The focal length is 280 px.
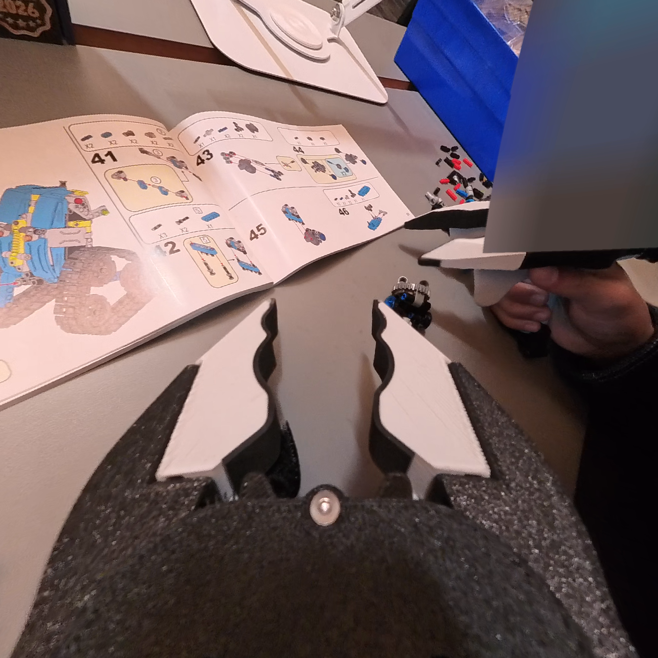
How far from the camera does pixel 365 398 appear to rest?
0.179 m

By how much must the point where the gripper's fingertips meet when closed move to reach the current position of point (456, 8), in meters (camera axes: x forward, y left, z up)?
(0.198, -0.162, 0.392)

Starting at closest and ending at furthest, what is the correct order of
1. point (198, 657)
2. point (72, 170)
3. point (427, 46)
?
point (198, 657) → point (72, 170) → point (427, 46)

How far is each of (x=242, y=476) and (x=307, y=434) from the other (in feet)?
0.299

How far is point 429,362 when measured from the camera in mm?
93

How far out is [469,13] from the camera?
1.129ft

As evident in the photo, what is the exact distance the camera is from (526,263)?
0.599 feet

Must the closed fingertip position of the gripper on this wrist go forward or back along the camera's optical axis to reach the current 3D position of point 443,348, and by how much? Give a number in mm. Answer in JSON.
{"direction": "forward", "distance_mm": 78}

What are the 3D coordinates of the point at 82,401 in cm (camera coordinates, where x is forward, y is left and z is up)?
(11.7, 10.4, -3.1)

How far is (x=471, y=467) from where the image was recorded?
2.46 inches

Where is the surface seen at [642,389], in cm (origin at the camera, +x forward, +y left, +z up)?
(23.5, -26.6, -5.1)

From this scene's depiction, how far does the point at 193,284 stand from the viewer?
14.5 centimetres

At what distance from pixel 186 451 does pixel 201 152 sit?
19.5 centimetres

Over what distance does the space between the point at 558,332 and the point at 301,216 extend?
246mm

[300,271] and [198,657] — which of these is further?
[300,271]

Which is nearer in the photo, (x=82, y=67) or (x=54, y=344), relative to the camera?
(x=54, y=344)

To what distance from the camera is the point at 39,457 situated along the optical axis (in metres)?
0.105

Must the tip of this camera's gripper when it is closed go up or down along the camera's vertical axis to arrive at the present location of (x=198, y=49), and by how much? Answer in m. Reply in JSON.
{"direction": "up", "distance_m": 0.224}

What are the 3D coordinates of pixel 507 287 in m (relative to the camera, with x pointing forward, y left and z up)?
(0.213, -0.137, 0.032)

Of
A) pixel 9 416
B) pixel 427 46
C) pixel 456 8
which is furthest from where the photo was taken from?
pixel 427 46

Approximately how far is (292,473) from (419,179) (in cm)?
33.2

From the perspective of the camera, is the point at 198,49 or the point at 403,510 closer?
the point at 403,510

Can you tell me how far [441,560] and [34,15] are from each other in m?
0.312

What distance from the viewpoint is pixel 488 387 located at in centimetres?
23.8

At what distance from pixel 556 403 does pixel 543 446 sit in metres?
0.059

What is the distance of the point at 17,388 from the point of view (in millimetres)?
108

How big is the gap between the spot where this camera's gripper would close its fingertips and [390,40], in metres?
0.567
